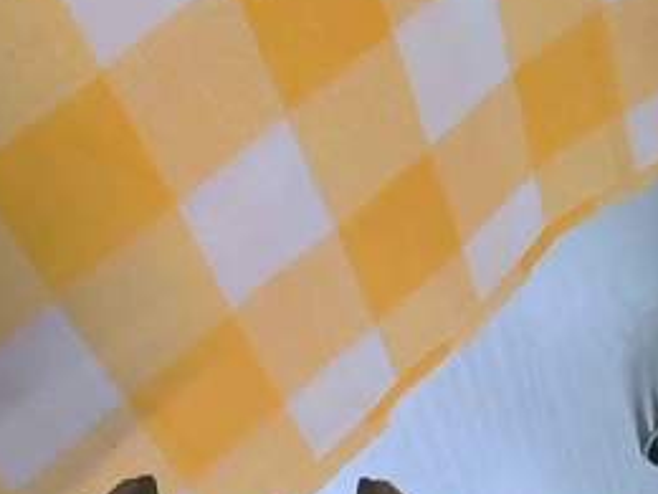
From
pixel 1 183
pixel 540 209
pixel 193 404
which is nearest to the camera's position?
pixel 1 183

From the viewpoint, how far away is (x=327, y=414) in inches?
7.96

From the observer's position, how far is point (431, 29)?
0.186 meters

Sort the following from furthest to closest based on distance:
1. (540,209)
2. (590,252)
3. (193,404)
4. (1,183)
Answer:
(590,252) > (540,209) > (193,404) > (1,183)

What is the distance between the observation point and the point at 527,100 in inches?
8.24

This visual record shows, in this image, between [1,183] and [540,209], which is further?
[540,209]

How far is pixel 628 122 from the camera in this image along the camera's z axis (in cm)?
22.8

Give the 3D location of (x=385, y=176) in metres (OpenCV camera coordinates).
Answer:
(0.010, -0.013, 0.191)

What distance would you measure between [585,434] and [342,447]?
0.346 ft

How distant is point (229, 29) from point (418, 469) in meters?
0.127

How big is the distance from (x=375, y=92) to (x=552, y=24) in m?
0.046

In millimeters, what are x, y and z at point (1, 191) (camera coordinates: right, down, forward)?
(-48, -8, 141)

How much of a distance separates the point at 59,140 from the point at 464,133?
8.7 cm

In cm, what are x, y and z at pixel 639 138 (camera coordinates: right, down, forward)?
(6.9, -2.3, 23.2)

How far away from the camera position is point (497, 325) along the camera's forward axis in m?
0.240

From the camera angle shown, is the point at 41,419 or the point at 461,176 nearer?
the point at 41,419

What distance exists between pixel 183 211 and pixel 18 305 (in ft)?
0.103

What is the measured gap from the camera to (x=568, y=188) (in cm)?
22.9

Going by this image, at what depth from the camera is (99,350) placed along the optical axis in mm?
161

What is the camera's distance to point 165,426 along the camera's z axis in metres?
0.175

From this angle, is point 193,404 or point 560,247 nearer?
point 193,404

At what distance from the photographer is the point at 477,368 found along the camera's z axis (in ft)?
0.791

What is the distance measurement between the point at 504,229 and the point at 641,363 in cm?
9.6
